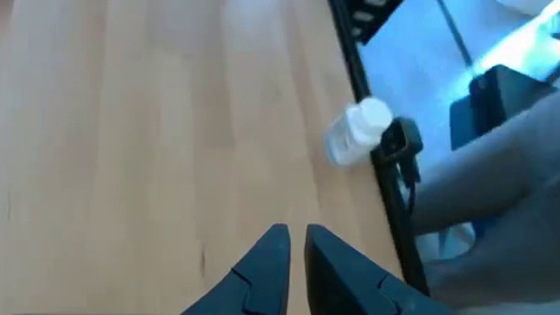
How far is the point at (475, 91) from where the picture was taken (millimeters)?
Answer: 1097 mm
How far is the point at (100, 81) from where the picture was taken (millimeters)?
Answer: 403 mm
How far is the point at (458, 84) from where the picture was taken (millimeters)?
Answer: 1841 mm
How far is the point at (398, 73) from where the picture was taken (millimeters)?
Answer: 1686 mm
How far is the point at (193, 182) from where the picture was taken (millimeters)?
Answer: 390 mm
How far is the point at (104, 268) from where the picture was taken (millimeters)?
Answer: 315 mm
